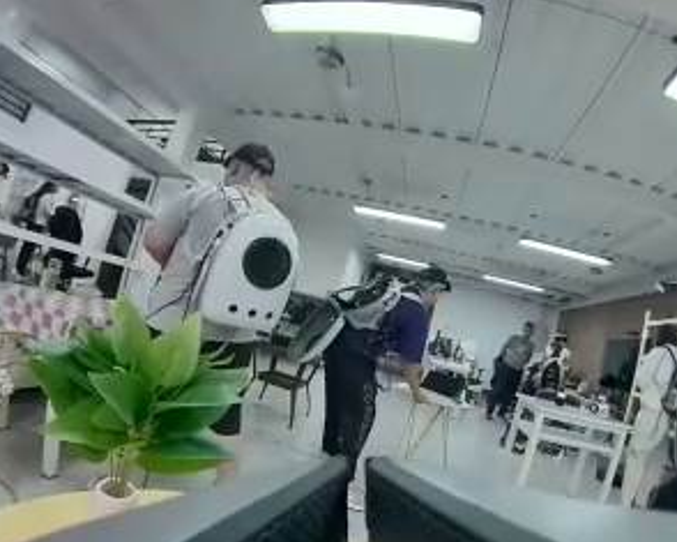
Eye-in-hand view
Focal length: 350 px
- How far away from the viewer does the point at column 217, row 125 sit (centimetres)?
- 379 centimetres
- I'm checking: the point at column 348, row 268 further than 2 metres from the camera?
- Yes
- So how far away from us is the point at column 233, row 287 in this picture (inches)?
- 47 inches
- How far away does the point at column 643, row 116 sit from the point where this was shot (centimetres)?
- 186 centimetres
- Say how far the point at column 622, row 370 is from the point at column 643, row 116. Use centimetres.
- 350 centimetres
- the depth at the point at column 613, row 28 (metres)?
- 1.39 metres
